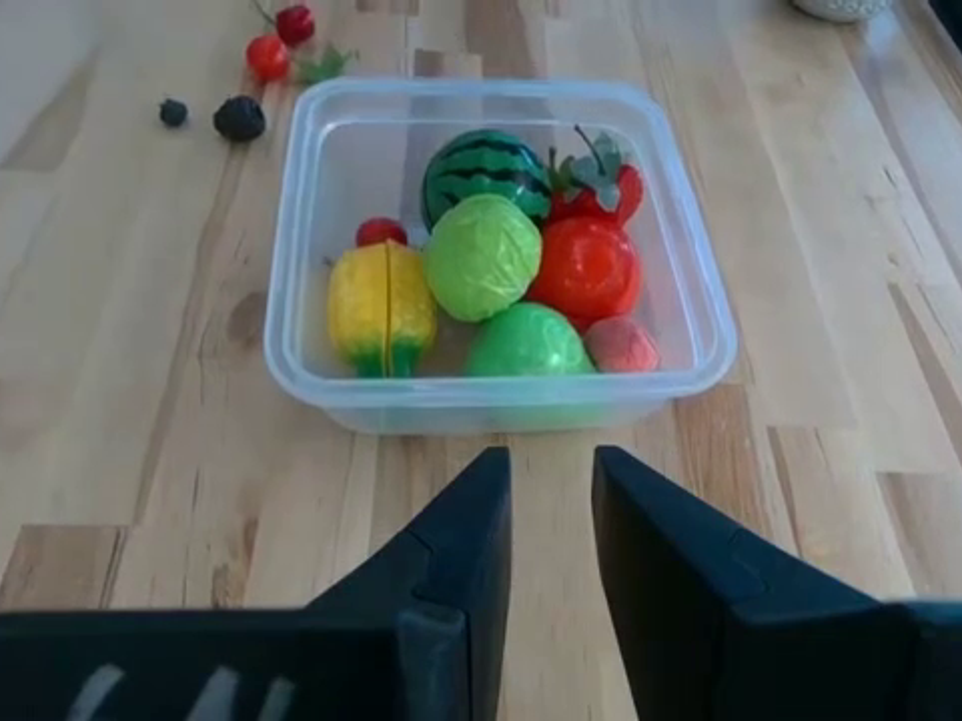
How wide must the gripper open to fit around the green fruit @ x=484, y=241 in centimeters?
5 centimeters.
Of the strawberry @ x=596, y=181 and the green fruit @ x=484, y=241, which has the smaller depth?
The green fruit.
